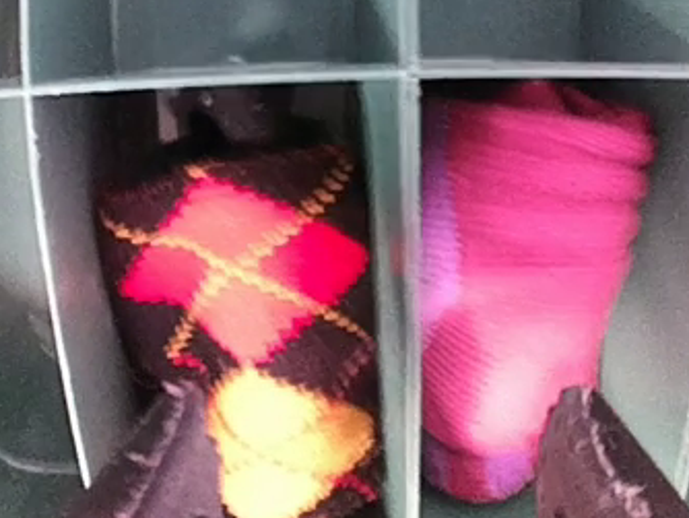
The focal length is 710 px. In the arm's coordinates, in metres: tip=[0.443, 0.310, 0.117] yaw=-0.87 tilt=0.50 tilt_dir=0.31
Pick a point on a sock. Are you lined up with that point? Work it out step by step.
Sock: at (236, 259)
Spot straight below the gripper: (322, 295)
Offset right in the image ≈ -0.017 m
Offset up in the image ≈ 0.008 m
Image right, in the arm's axes = (cos(yaw), sin(yaw)) = (cos(-0.87), sin(-0.87)) = (0.645, -0.764)
Image up, in the arm's axes = (-sin(yaw), cos(yaw)) = (0.764, 0.645)
Move = offset right × image right + offset up × image up = -0.017 × (0.645, -0.764) + 0.008 × (0.764, 0.645) = (-0.005, 0.018) m
Goal = tip + move = (0.443, 0.310) + (-0.005, 0.018) = (0.438, 0.328) m
Length of the move = √((-0.005)² + 0.018²) = 0.019 m
Lined up (within 0.02 m)? 0.019 < 0.02, so yes
